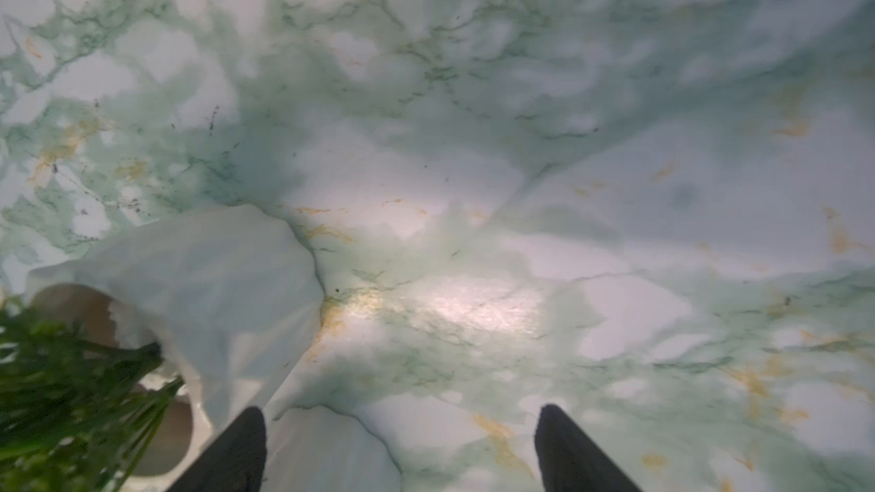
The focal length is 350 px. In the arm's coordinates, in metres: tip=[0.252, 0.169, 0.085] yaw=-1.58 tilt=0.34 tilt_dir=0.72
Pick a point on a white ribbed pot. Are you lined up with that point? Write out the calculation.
White ribbed pot: pixel (205, 281)
Where the gripper would land: (429, 304)
Offset right in the picture ≈ -0.075 m
Offset up in the picture ≈ 0.024 m
Picture right, in the arm's axes = (cos(yaw), sin(yaw)) = (cos(-1.58), sin(-1.58)) = (-0.009, -1.000)
Picture up, in the arm's axes = (-sin(yaw), cos(yaw)) = (1.000, -0.009)
Move = offset right × picture right + offset up × picture up = -0.075 × (-0.009, -1.000) + 0.024 × (1.000, -0.009) = (0.025, 0.075) m
Target = tip + move = (0.252, 0.169) + (0.025, 0.075) = (0.277, 0.244) m
Distance to move = √(0.025² + 0.075²) = 0.079 m
Lined up (within 0.02 m)? 0.079 ≥ 0.02, so no
